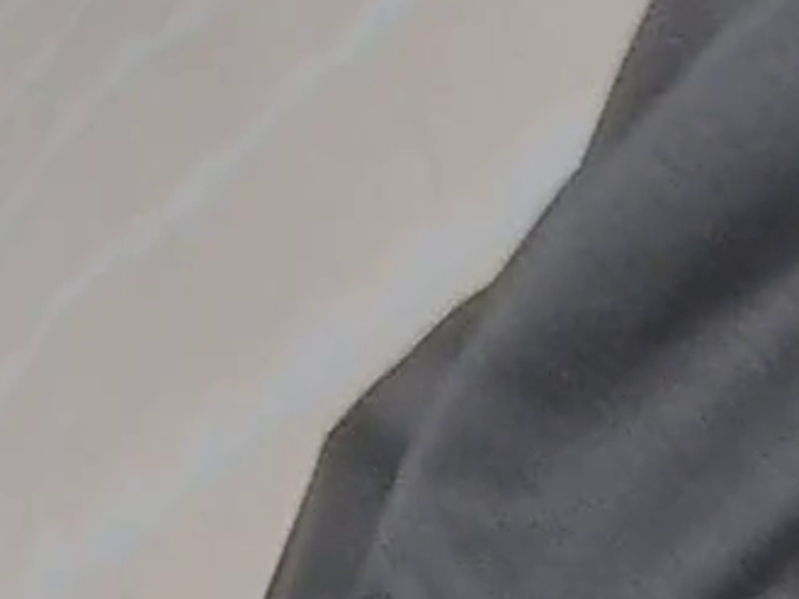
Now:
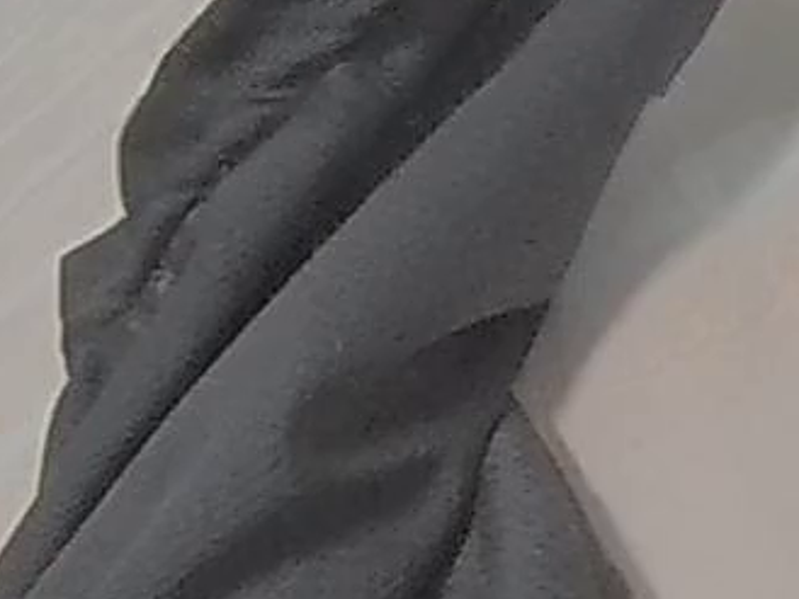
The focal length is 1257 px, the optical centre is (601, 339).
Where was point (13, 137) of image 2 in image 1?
out of view
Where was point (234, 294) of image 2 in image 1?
moved
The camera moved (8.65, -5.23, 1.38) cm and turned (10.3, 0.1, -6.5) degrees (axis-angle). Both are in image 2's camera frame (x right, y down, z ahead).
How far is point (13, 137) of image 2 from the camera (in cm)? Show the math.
In image 1: out of view, so can't triangulate
Depth ≈ 44.8 cm
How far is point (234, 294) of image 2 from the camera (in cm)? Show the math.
In image 1: it moved, so can't triangulate
Depth ≈ 16.5 cm
